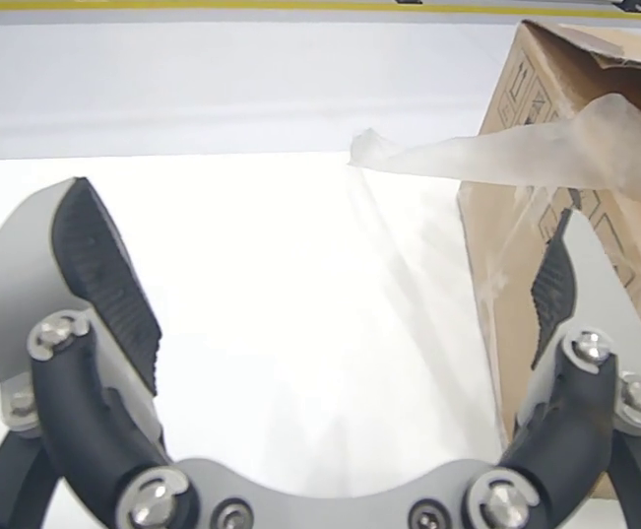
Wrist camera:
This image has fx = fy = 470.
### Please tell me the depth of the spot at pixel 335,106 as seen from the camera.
It's 156.6 cm away.

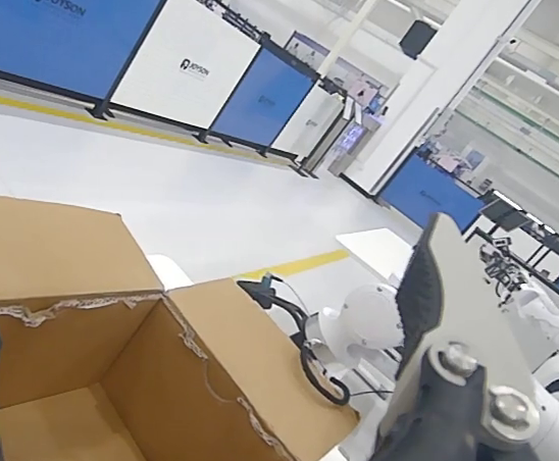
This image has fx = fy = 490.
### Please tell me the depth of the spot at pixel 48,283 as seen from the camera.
It's 42.4 cm away.

